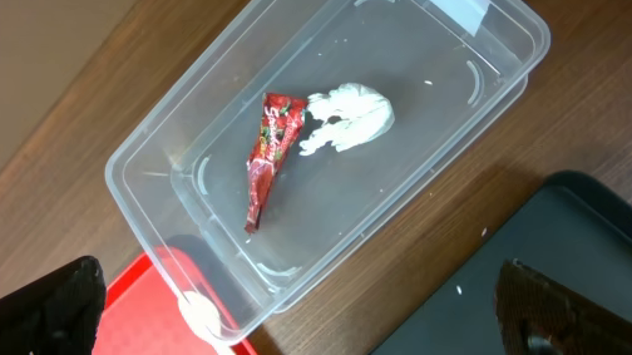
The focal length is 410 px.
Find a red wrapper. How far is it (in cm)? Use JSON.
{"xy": [284, 108], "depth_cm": 38.7}
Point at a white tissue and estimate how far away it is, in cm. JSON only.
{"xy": [354, 103], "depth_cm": 35.7}
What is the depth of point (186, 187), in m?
0.425
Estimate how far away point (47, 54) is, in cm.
45.8
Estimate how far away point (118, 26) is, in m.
0.496
